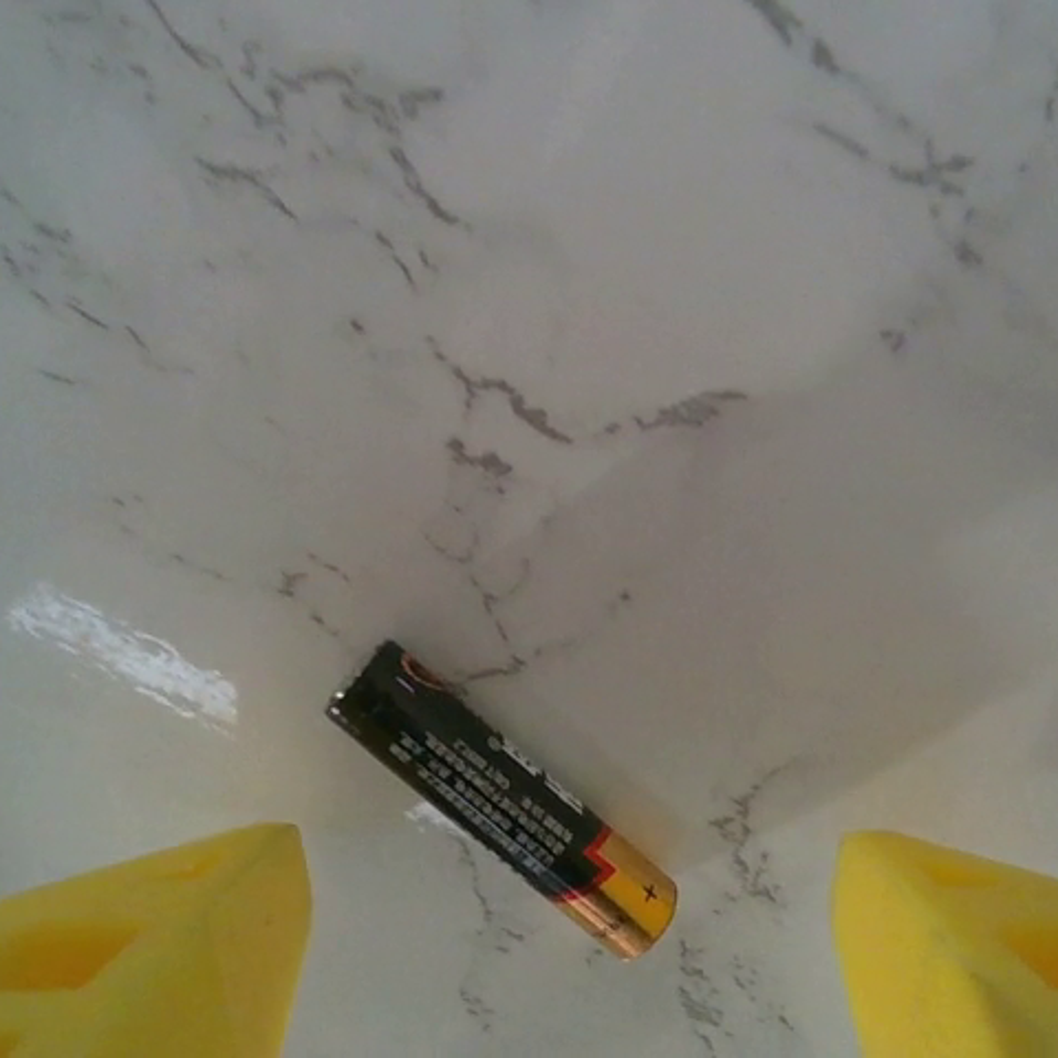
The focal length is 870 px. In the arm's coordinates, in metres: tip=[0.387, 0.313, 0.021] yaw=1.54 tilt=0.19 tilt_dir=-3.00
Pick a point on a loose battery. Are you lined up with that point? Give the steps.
Loose battery: pixel (503, 801)
Where the gripper would land: (571, 871)
Offset right in the picture ~ -0.006 m
Offset up in the picture ~ 0.010 m
Picture right, in the arm's axes = (cos(yaw), sin(yaw)) = (cos(1.54), sin(1.54)) = (0.031, 1.000)
Picture up, in the arm's axes = (-sin(yaw), cos(yaw)) = (-1.000, 0.031)
Move = offset right * picture right + offset up * picture up = -0.006 * (0.031, 1.000) + 0.010 * (-1.000, 0.031) = (-0.010, -0.006) m
Goal = tip + move = (0.387, 0.313) + (-0.010, -0.006) = (0.377, 0.307) m
Length of the move = sqrt((-0.010)**2 + (-0.006)**2) = 0.012 m
Lined up (within 0.02 m)? 0.012 < 0.02, so yes
